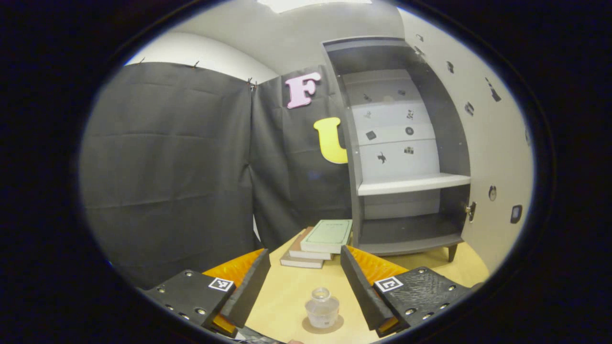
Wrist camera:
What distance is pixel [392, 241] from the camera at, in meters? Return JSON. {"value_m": 0.374}
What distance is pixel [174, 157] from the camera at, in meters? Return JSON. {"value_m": 0.570}
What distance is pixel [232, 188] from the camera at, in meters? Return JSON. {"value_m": 0.880}
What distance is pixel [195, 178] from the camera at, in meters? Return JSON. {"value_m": 0.675}
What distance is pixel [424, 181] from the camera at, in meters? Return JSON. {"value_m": 0.350}
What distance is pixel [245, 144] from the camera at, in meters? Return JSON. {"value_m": 1.029}
